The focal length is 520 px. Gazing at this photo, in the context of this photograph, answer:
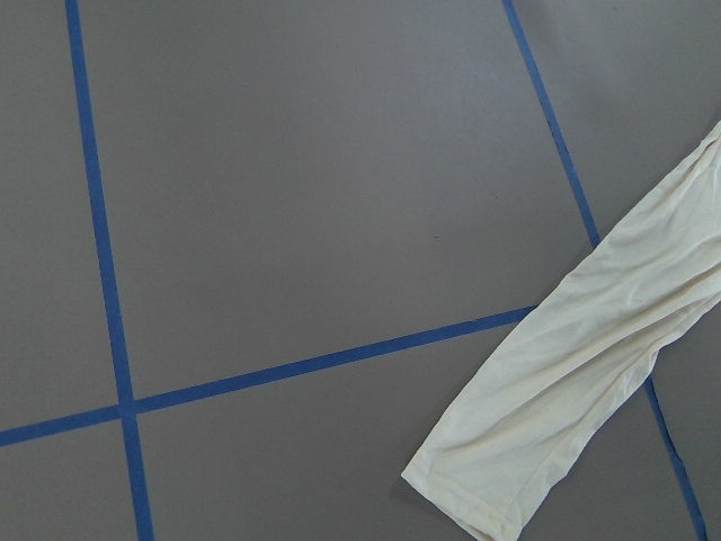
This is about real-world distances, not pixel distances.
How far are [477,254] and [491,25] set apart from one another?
23.6 cm

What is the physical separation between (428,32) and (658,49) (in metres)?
0.245

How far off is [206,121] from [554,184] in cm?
30.7

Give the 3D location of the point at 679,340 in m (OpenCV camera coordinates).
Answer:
(0.274, 0.058, 0.450)

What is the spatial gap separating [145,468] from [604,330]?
1.203ft

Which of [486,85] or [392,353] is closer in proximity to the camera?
[392,353]

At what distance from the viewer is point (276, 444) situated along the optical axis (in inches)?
14.77

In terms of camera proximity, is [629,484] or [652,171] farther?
[652,171]

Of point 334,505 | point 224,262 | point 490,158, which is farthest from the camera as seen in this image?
point 490,158

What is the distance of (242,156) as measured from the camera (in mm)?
429

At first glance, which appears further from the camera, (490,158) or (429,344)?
(490,158)

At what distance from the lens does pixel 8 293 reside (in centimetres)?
37.2

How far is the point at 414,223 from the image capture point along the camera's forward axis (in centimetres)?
43.8

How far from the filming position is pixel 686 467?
1.379ft

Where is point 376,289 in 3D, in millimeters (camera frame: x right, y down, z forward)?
(13, 12, 418)

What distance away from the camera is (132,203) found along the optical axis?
40.4 cm

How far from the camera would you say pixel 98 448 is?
356mm

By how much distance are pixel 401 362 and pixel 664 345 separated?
0.735 feet

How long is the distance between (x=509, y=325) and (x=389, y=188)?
0.151m

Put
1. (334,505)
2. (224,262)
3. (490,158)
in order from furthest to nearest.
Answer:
(490,158)
(224,262)
(334,505)

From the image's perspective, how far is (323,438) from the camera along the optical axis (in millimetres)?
381

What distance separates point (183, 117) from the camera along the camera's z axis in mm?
430

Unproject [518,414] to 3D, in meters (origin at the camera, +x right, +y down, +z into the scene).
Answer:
(0.122, 0.108, 0.404)
